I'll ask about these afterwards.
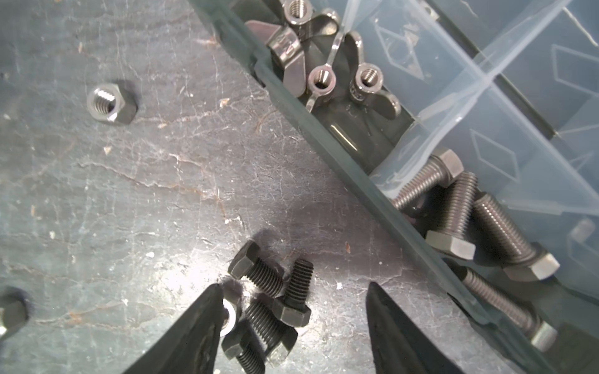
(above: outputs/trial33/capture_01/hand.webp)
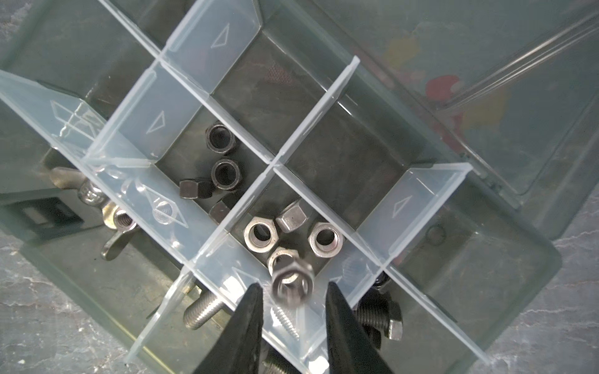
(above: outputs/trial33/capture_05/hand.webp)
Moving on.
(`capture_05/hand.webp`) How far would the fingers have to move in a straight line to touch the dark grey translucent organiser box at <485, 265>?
0.163 meters
